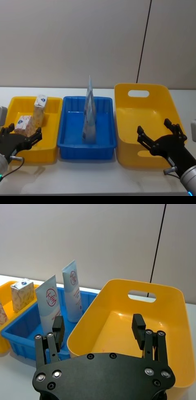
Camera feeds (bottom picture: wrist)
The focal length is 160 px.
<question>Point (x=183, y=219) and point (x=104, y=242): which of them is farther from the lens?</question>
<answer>point (x=104, y=242)</answer>
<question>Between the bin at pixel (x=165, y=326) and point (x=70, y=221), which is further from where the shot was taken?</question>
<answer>point (x=70, y=221)</answer>
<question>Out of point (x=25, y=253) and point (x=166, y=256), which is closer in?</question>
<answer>point (x=166, y=256)</answer>
